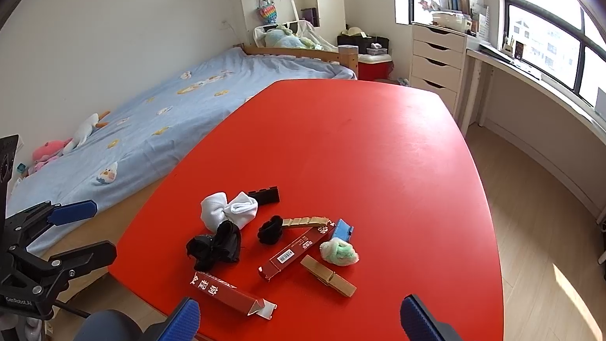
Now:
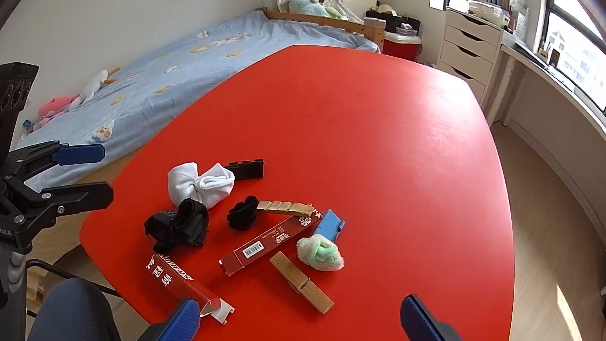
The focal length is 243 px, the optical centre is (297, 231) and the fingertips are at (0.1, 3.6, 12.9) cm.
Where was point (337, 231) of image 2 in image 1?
[349, 235]
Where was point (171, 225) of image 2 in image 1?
[211, 245]
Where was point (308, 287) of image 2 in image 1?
[334, 278]
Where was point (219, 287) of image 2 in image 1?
[260, 290]
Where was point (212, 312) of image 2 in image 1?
[258, 310]
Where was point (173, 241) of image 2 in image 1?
[213, 259]
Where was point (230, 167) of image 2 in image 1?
[250, 195]
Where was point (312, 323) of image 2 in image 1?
[341, 306]
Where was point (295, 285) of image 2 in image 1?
[324, 278]
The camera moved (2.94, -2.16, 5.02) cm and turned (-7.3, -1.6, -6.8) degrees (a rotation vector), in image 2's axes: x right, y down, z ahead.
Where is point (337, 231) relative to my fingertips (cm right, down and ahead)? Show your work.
Same point in image 1: (349, 235)
Lens distortion: small
Without the rotation = (349, 235) rotated by (7.3, 1.6, 6.8) degrees = (357, 211)
Shift in x = 357 - 337 = 20 px
Pixels from centre = 357 - 297 = 60 px
Depth = (focal length × move right - pixels from centre × move ahead) / shift = (243 × 2.94 - 60 × 5.02) / 20 = (714.42 - 301.2) / 20 = 413.22 / 20 = 20.7 cm
Right of the camera = (x - centre x) × depth / focal length = (337 - 297) × 20.7 / 243 = 3.4 cm
Down from the camera = (y - centre y) × depth / focal length = (231 - 231) × 20.7 / 243 = 0.0 cm
Offset = (right, down, depth) - fingertips = (3.4, 0.0, 20.7) - (0.1, 3.6, 12.9) = (3.3, -3.6, 7.8) cm
Between the fingers? no
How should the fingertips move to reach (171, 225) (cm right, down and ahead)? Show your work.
Same point in image 1: (211, 245)
Lens distortion: too large to triangulate
Estimated depth ≈ 19.3 cm
Right of the camera ≈ -11.2 cm
Down from the camera ≈ -0.5 cm
Offset = (right, down, depth) - fingertips = (-11.2, -0.5, 19.3) - (0.1, 3.6, 12.9) = (-11.3, -4.1, 6.4) cm
Between the fingers? no
